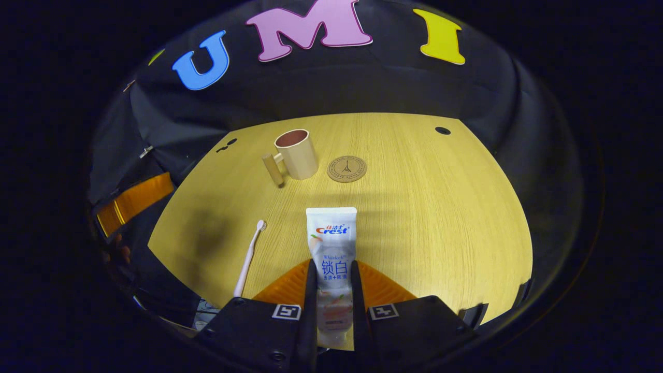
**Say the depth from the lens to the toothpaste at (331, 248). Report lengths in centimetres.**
13.2 cm.

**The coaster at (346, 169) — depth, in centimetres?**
39.0 cm.

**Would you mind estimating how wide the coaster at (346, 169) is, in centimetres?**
9.3 cm.

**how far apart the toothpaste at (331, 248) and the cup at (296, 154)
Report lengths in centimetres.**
25.8 cm.

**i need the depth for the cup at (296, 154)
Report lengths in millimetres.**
334 mm.

